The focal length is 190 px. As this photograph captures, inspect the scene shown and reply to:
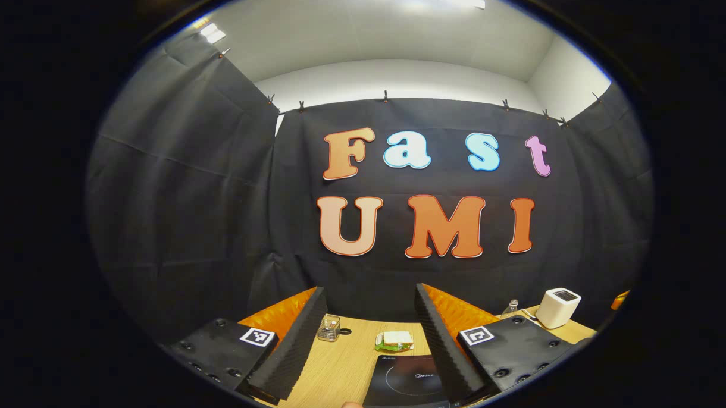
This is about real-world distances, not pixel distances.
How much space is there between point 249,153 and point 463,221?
3.549 ft

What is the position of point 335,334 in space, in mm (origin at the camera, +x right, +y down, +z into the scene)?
(-97, 518, 511)

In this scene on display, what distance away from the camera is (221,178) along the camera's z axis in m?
0.61

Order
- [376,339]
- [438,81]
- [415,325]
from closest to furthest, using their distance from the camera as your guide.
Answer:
[376,339] → [415,325] → [438,81]

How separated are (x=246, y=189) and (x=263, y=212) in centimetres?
17.1

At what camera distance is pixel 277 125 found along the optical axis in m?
1.10

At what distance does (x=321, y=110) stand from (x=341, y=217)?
83.7cm

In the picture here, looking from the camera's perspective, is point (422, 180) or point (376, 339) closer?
point (376, 339)

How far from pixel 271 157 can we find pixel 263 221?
1.413ft

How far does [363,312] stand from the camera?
76.8 centimetres

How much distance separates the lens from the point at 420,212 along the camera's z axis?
2.634ft

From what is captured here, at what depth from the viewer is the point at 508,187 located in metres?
0.72

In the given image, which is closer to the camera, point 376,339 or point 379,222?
point 376,339

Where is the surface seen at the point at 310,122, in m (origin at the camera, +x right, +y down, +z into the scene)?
(-0.346, -0.611, 1.116)

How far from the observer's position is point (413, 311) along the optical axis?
71.2 cm

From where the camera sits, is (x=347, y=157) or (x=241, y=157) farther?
(x=347, y=157)

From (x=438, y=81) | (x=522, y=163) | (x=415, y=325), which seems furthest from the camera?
(x=438, y=81)

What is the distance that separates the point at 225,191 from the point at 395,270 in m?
0.82

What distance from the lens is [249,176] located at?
31.32 inches

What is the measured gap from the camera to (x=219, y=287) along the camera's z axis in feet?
1.64

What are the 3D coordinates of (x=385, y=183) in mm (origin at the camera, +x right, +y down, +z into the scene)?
(105, -110, 885)

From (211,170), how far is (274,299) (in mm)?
730

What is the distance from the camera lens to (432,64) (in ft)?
4.85
